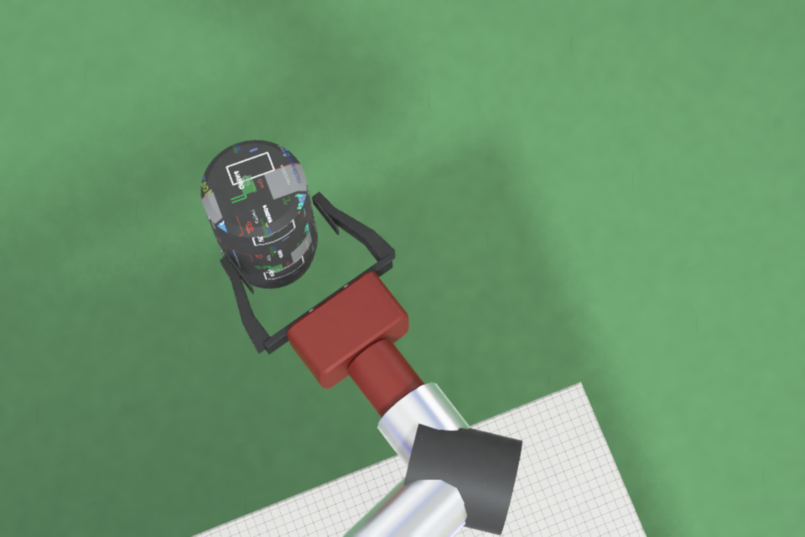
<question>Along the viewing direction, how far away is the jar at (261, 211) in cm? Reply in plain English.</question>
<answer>Looking through the camera, the jar at (261, 211) is about 119 cm away.</answer>
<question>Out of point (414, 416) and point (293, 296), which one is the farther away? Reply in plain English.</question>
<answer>Depth comparison of point (414, 416) and point (293, 296): the farther is point (293, 296).</answer>
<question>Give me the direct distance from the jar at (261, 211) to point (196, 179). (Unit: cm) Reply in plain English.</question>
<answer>The distance from the jar at (261, 211) to point (196, 179) is 94 cm.</answer>
